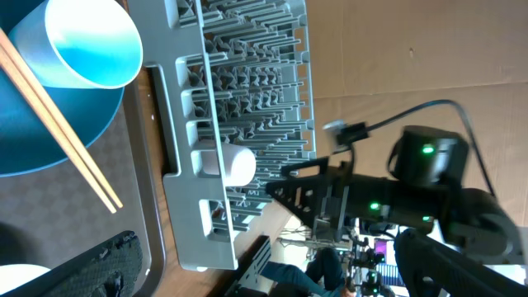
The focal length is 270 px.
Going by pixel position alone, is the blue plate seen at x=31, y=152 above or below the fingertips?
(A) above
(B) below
(A) above
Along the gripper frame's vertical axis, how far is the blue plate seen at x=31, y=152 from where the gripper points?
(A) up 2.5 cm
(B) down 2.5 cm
(B) down 2.5 cm
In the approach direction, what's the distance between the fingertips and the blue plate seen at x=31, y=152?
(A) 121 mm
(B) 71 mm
(A) 121 mm
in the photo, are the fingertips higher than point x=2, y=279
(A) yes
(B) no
(A) yes
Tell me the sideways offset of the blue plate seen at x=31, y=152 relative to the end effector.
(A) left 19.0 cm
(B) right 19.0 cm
(A) left 19.0 cm
